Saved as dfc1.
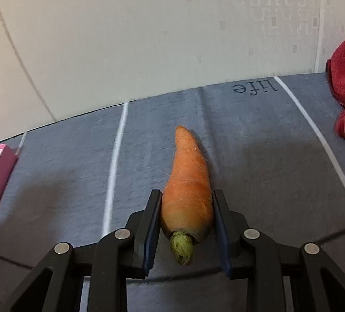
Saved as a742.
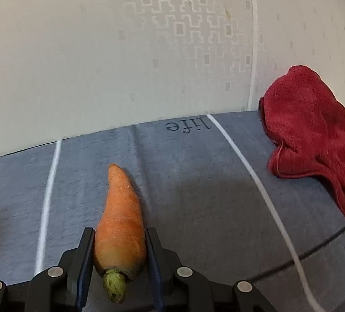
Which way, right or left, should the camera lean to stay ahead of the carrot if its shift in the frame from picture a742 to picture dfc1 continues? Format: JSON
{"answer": "right"}
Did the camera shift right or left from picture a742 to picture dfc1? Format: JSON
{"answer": "left"}
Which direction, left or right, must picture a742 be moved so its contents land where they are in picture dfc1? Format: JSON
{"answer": "right"}
